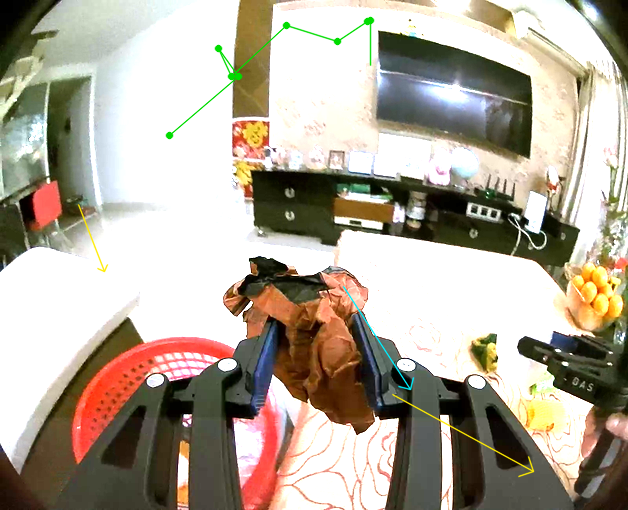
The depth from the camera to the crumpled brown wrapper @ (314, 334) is 104 mm.
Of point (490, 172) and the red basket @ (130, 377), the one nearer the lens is the red basket @ (130, 377).
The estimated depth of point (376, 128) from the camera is 1480 mm.
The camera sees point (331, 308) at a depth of 115 mm.
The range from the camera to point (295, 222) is 1464 mm.
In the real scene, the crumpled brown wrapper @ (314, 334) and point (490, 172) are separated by 1982 mm, point to point.
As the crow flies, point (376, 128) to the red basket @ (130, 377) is 1787 mm.
